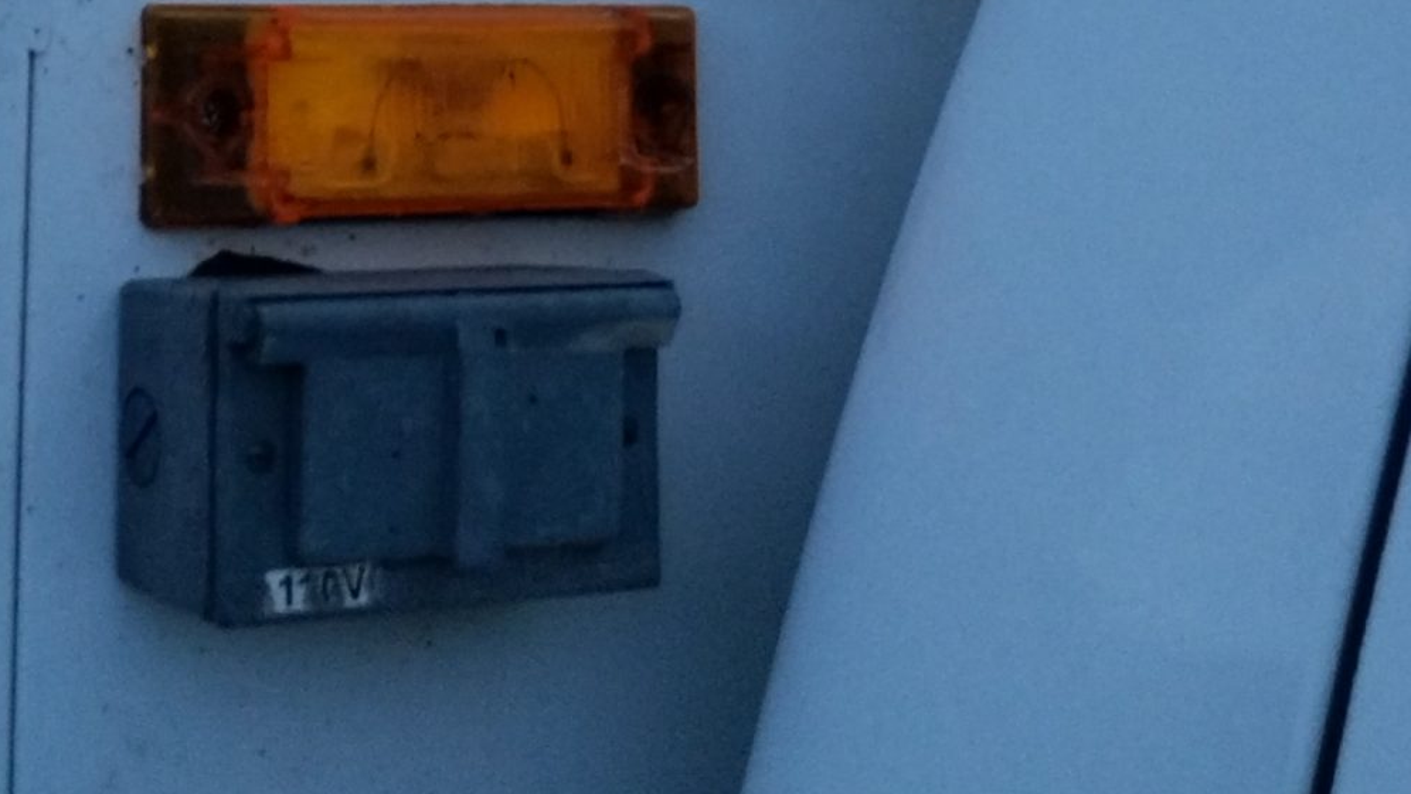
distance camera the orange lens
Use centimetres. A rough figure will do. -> About 120 cm.
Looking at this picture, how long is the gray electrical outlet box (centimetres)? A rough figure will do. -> About 12 cm.
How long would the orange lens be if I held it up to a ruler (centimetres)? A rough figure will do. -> About 13 cm.
